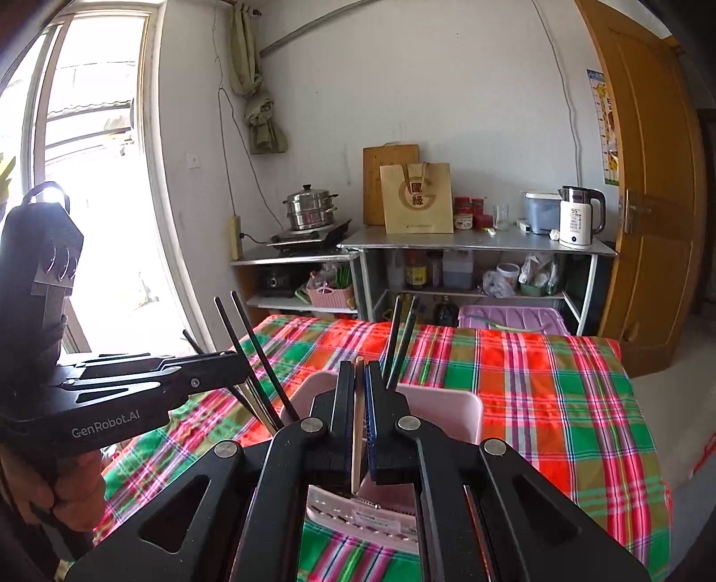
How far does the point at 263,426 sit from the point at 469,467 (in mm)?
355

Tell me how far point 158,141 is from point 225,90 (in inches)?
20.72

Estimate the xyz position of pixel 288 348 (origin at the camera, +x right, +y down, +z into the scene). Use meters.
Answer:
(-0.132, 0.094, 0.523)

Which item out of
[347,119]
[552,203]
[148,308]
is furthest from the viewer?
[148,308]

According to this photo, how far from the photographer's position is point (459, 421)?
0.633ft

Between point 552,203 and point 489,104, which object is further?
point 489,104

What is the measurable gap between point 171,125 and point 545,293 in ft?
6.663

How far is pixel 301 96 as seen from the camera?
1.310 meters

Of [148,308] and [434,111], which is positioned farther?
[148,308]

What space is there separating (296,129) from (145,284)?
3132 millimetres

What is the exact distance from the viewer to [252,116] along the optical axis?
4.185 ft

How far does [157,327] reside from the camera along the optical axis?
7.786ft

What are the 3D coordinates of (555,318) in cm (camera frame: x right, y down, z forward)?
(95.8, 8.6, 107.3)

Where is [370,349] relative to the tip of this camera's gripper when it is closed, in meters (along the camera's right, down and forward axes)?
(0.025, 0.051, 0.357)

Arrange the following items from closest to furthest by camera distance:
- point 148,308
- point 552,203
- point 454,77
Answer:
point 552,203, point 454,77, point 148,308

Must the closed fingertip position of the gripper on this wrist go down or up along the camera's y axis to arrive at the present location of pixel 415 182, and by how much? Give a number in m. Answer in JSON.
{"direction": "up", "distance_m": 0.548}

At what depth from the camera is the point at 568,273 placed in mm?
1114

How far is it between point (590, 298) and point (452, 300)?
76.0 centimetres

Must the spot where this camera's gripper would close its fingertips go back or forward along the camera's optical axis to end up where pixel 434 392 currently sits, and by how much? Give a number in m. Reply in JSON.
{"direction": "forward", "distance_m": 0.071}

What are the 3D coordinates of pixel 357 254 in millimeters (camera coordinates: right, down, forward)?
(6, -191, 1134)

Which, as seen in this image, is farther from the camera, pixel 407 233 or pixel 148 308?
pixel 148 308

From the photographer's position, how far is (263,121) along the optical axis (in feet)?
4.413

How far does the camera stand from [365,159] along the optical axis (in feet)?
4.469

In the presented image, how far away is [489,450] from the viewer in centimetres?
6.4

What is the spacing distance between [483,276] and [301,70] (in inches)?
63.82

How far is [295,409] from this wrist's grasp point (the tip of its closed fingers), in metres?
0.109

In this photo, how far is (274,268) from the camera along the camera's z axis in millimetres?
1484
